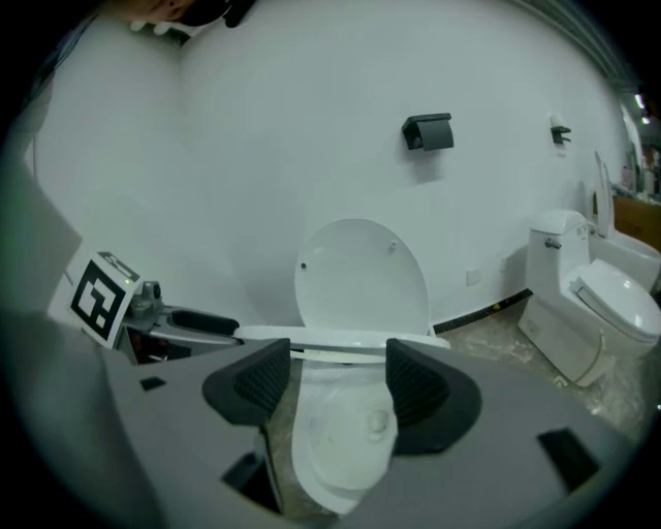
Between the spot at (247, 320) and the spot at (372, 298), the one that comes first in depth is the spot at (372, 298).
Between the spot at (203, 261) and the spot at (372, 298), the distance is 0.782 metres.
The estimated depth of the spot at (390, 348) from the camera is 0.078 metres.
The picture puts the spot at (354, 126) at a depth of 0.499 metres.
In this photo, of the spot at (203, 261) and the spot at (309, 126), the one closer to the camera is the spot at (309, 126).
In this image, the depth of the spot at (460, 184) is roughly 0.526 metres.
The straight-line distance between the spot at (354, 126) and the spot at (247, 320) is 1.094 metres.
